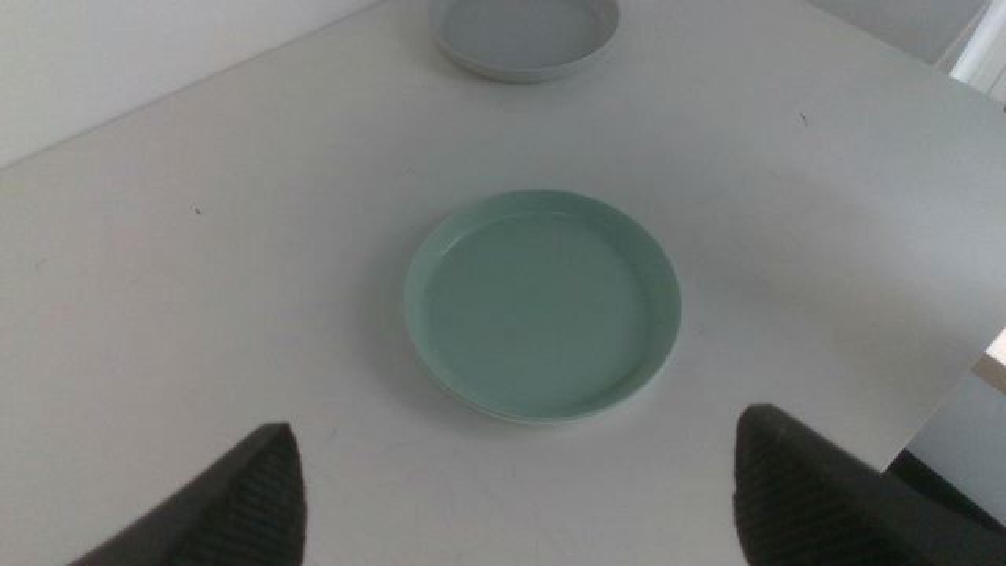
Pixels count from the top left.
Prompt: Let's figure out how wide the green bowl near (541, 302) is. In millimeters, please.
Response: 180 millimeters

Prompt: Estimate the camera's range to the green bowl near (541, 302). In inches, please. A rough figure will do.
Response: About 19 inches from the camera.

